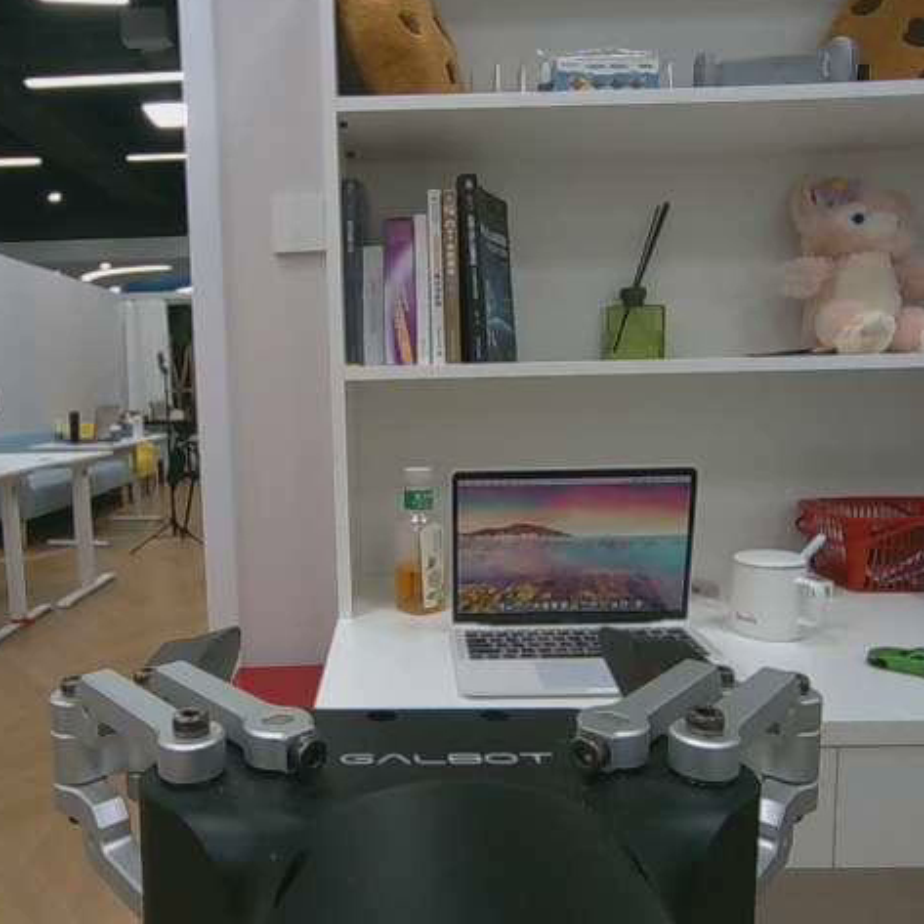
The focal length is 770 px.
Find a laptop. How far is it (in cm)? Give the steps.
Position in the image: (563, 553)
Edges: (453, 584), (687, 581)
Span in pixels = √((687 - 453)² + (584 - 581)²) = 234 px
Real span ≈ 29.2 cm
Depth = focal length · real span / span in pixels = 770 · 29.2 / 234 = 96.1 cm
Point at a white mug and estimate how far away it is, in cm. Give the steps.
Position in the image: (780, 600)
Edges: (779, 642), (785, 552)
Span in pixels = √((785 - 779)² + (642 - 552)²) = 90 px
Real span ≈ 10.9 cm
Depth = focal length · real span / span in pixels = 770 · 10.9 / 90 = 93.3 cm
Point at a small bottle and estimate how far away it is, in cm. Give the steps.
Position in the image: (420, 538)
Edges: (420, 467), (420, 614)
Span in pixels = 614 - 467 = 147 px
Real span ≈ 20.4 cm
Depth = focal length · real span / span in pixels = 770 · 20.4 / 147 = 106.9 cm
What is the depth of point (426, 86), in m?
1.016
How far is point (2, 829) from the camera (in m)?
1.921
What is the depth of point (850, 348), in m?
1.047
